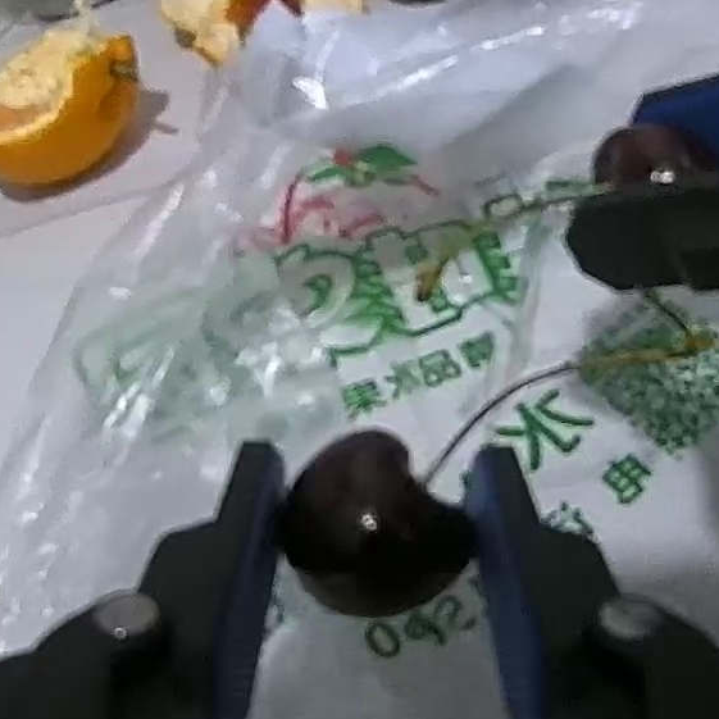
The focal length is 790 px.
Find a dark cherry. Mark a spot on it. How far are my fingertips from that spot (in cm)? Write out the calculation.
Where the fingertips would meet: pixel (371, 477), depth ≈ 13.1 cm
Dark cherry: pixel (365, 536), depth ≈ 10.6 cm
Forward = object depth - fingertip depth = 10.6 - 13.1 = -2.5 cm
Right of the fingertips ≈ -0.1 cm
Down from the fingertips ≈ 0.2 cm
Distance = √(forward² + right² + down²) = √((-2.5)² + (-0.1)² + 0.2²) = 2.5 cm
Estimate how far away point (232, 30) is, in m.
0.359
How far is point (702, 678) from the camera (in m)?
0.067
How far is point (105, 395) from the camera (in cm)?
19.4
